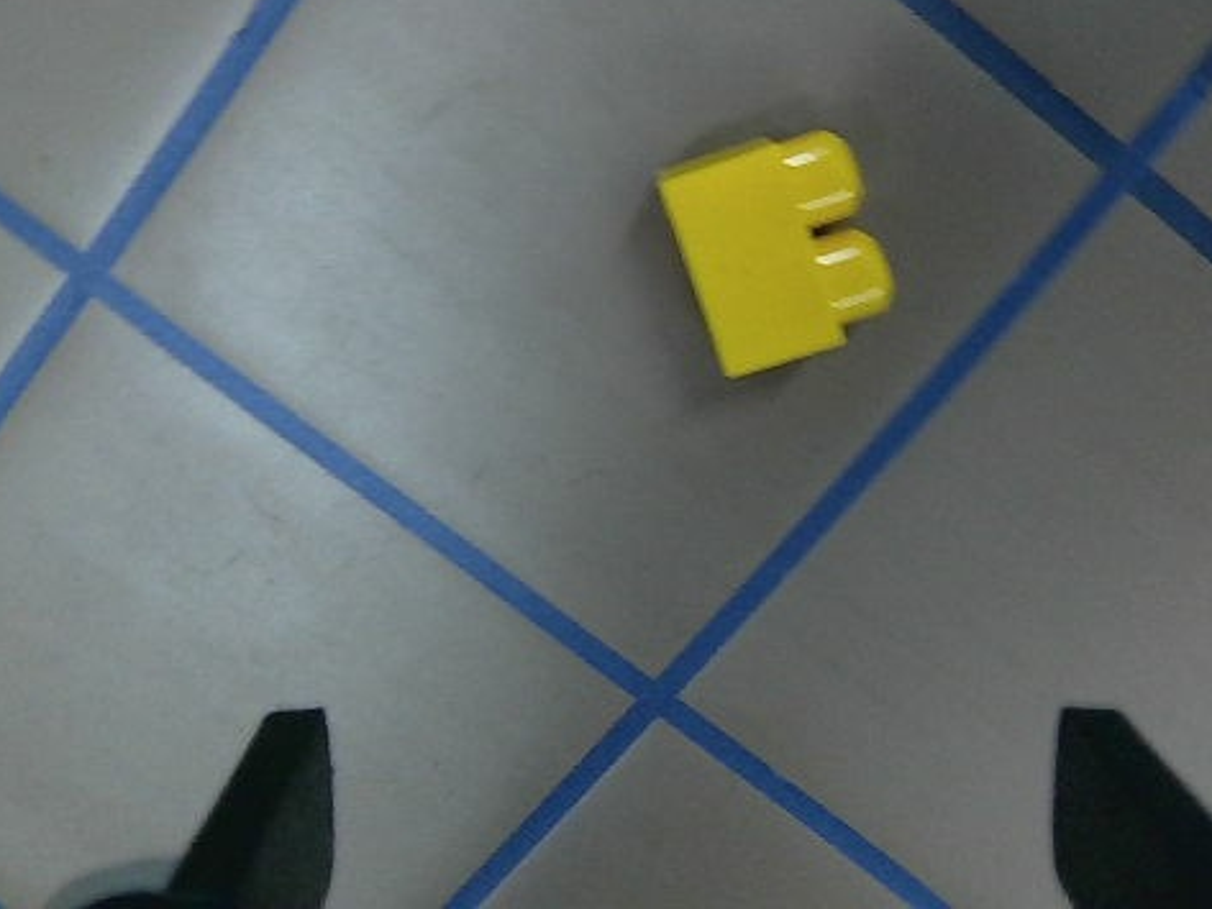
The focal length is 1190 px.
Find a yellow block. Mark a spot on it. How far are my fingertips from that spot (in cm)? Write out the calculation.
Where the fingertips would meet: at (701, 725), depth: about 16.0 cm
Yellow block: at (782, 282), depth: about 34.9 cm
Ahead = object depth - fingertip depth = 34.9 - 16.0 = 18.9 cm
Right of the fingertips: about 3.9 cm
Down from the fingertips: about -6.2 cm
Distance = sqrt(ahead^2 + right^2 + down^2) = sqrt(18.9^2 + 3.9^2 + (-6.2)^2) = 20.3 cm
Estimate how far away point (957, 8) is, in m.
0.355
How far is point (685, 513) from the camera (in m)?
0.398
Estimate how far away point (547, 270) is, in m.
0.383
